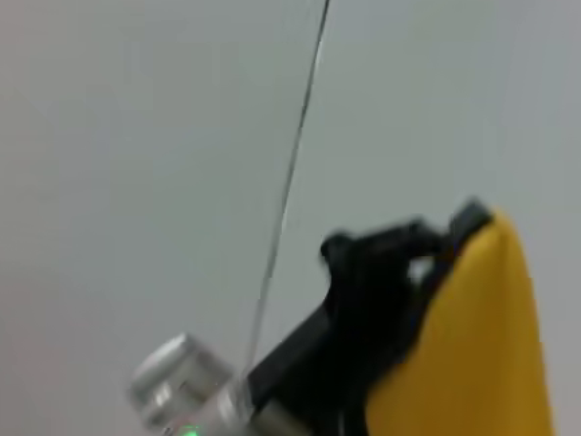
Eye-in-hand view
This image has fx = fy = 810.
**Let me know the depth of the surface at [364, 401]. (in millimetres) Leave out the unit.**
374

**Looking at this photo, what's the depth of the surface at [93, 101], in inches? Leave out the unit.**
29.1

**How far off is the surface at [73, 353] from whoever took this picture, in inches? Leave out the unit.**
28.0

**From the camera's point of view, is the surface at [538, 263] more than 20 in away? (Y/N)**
Y.

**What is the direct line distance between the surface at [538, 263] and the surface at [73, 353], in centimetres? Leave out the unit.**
44.8

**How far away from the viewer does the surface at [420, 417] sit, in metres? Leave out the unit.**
0.369

